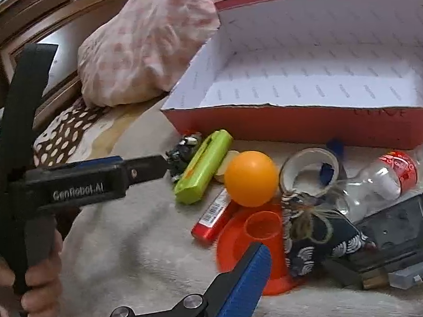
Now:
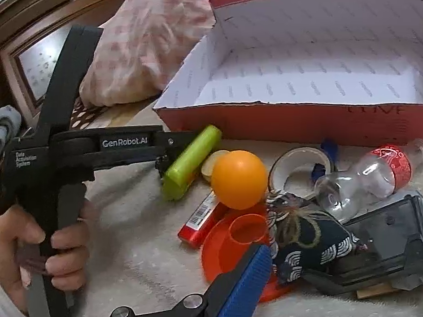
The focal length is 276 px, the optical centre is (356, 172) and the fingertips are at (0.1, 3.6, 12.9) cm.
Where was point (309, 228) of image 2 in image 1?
[322, 226]
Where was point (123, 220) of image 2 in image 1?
[135, 219]
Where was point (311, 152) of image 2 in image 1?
[320, 152]
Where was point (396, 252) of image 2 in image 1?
[402, 248]
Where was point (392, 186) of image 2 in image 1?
[399, 189]
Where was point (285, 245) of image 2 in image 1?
[299, 241]
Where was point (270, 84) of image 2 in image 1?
[275, 86]
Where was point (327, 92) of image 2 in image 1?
[332, 94]
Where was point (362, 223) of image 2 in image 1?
[370, 221]
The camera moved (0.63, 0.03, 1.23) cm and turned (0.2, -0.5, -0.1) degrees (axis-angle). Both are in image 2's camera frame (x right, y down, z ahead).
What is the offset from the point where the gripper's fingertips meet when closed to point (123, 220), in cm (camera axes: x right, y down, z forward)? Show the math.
Same point in image 1: (135, 219)
Lens distortion: too large to triangulate
Estimated depth ≈ 17.8 cm
Right of the camera ≈ -20.8 cm
Down from the camera ≈ 4.3 cm
From the fingertips = (right, down, depth) - fingertips = (-20.8, 4.3, 17.8) - (0.1, 3.6, 12.9) = (-20.9, 0.7, 4.9) cm
Between the fingers? no
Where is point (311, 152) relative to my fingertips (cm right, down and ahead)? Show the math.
Same point in image 1: (320, 152)
Lens distortion: small
With the camera's turn undone = (320, 152) rotated by (-0.2, 0.5, 0.1) degrees = (322, 153)
Disparity in x = 322 - 311 = 11 px
Pixels from centre = 322 - 356 = -34 px
Depth = (focal length × move right - pixels from centre × move ahead) / disparity = (276 × 0.63 - (-34) × 1.23) / 11 = (173.88 - (-41.82)) / 11 = 215.7 / 11 = 19.6 cm
Right of the camera = (x - centre x) × depth / focal length = (311 - 356) × 19.6 / 276 = -3.2 cm
Down from the camera = (y - centre y) × depth / focal length = (152 - 172) × 19.6 / 276 = -1.4 cm
From the fingertips = (right, down, depth) - fingertips = (-3.2, -1.4, 19.6) - (0.1, 3.6, 12.9) = (-3.3, -5.0, 6.7) cm
Between the fingers? no
